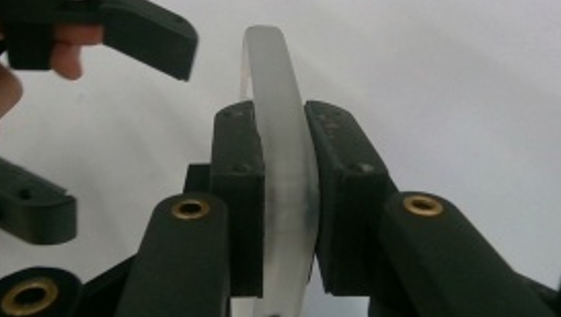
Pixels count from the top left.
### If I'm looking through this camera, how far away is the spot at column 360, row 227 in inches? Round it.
3

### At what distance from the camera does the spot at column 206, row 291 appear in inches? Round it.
2

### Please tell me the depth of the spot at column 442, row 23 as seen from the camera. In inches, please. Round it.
10

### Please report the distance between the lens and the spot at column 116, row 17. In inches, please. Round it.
7

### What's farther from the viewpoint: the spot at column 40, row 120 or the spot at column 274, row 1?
spot at column 40, row 120

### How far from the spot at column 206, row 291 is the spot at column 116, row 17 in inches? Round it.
6

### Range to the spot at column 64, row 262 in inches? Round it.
12

